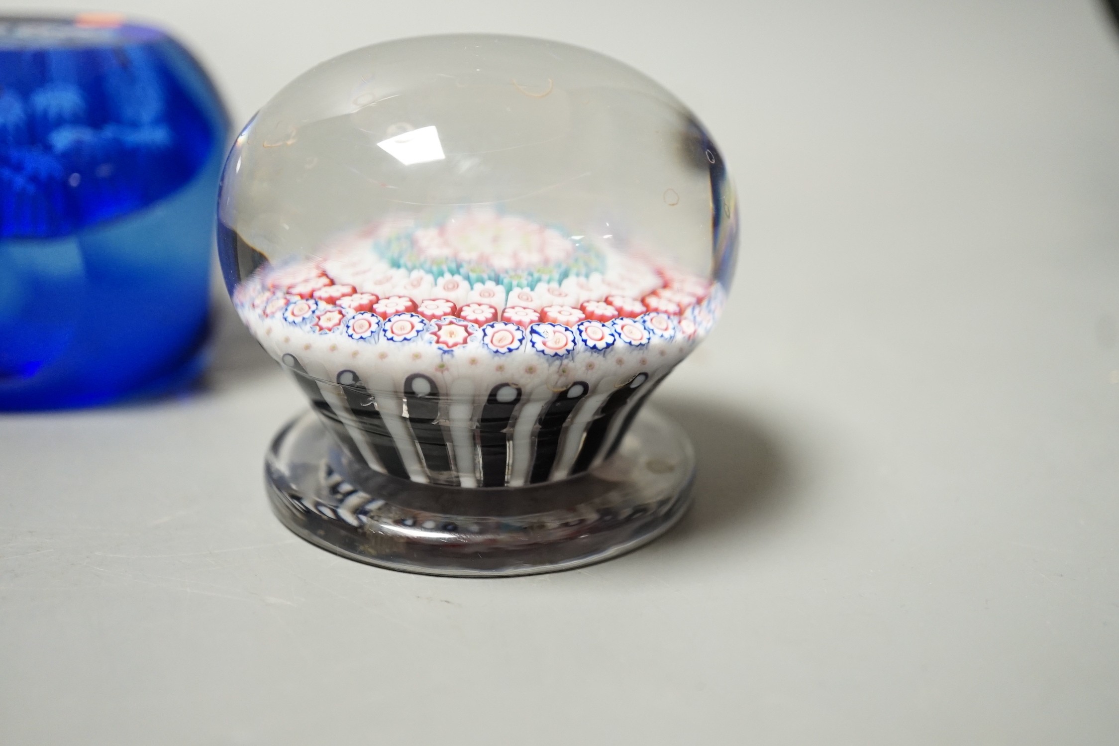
measured depth of the clear glass dome (centimetres) = 25.9
pixel (875, 552) depth value (centimetres) = 25.3
the clear glass foot depth value (centimetres) = 24.5
depth reading for pixel (91, 185) (centimetres) = 29.1
distance from camera to pixel (284, 479) (centimetres) = 26.0
